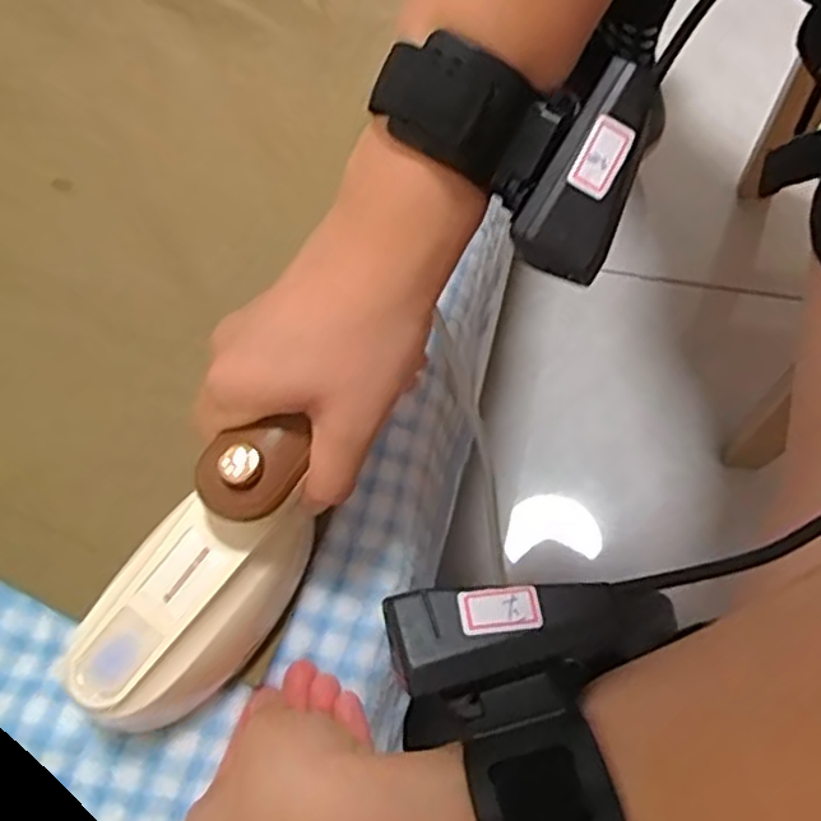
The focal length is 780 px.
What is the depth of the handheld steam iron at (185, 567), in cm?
30.5
